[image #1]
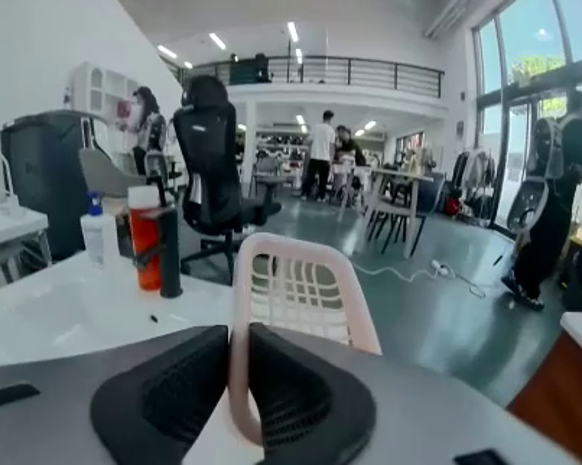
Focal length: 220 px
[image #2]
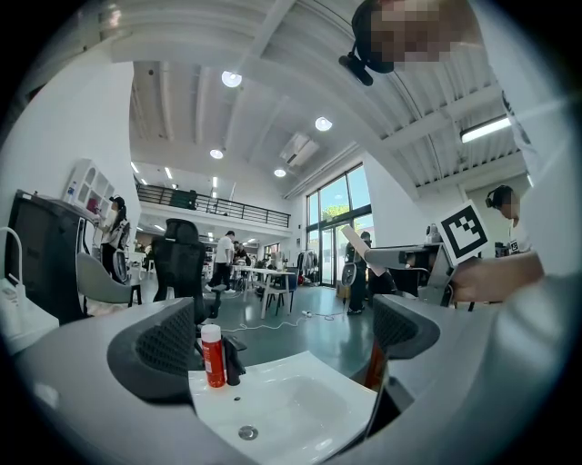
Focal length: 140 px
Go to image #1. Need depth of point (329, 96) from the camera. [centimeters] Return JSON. {"result_cm": 533}
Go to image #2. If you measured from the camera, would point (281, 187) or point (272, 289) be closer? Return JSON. {"result": "point (272, 289)"}
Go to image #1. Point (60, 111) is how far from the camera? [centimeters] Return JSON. {"result_cm": 74}
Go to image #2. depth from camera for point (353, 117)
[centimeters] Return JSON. {"result_cm": 121}
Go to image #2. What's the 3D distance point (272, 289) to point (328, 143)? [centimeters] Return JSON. {"result_cm": 562}
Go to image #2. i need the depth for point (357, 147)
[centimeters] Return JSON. {"result_cm": 413}
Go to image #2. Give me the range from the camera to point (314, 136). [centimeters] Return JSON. {"result_cm": 468}
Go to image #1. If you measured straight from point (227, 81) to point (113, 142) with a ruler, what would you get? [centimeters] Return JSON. {"result_cm": 463}
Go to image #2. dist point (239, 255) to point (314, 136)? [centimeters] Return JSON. {"result_cm": 548}
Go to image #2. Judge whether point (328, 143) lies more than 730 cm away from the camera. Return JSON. {"result": false}
